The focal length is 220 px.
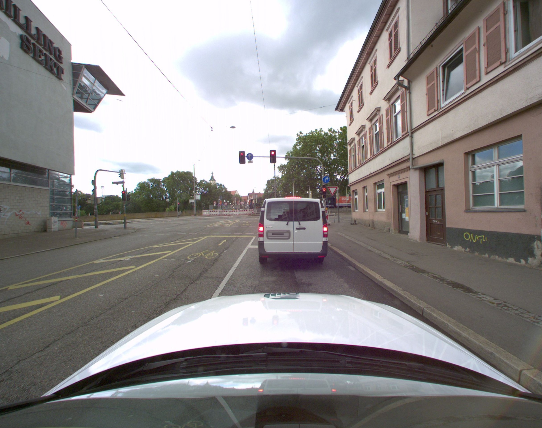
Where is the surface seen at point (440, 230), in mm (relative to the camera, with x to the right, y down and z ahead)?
(6495, 621, 8086)

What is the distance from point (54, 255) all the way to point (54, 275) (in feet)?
14.3

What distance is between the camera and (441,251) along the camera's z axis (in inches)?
266

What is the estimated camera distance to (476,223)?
246 inches

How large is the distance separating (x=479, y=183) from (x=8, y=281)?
12.6m

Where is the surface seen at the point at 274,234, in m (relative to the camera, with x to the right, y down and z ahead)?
(0.09, 0.51, 5.58)

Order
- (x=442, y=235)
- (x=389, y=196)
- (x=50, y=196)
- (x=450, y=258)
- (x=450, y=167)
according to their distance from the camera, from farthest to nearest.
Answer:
(x=50, y=196) > (x=389, y=196) > (x=442, y=235) > (x=450, y=167) > (x=450, y=258)

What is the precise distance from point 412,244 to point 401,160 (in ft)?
13.4

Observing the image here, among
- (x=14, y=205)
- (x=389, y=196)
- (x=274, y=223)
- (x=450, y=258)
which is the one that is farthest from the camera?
(x=14, y=205)

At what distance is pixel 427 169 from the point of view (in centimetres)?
861

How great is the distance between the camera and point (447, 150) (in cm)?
722

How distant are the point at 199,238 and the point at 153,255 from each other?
12.0ft

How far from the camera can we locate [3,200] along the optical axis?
14.0 meters

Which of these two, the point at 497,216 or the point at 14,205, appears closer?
the point at 497,216

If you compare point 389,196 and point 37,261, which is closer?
point 37,261

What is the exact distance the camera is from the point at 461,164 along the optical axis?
6683 millimetres

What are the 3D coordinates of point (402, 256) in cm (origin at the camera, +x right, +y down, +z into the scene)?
(405, 128, 656)

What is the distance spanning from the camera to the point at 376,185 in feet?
44.9

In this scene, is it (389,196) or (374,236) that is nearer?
(374,236)

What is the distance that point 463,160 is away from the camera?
6.63 meters

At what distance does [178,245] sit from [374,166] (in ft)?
39.2

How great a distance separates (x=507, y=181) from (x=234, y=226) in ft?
52.3

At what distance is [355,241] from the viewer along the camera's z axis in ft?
30.8
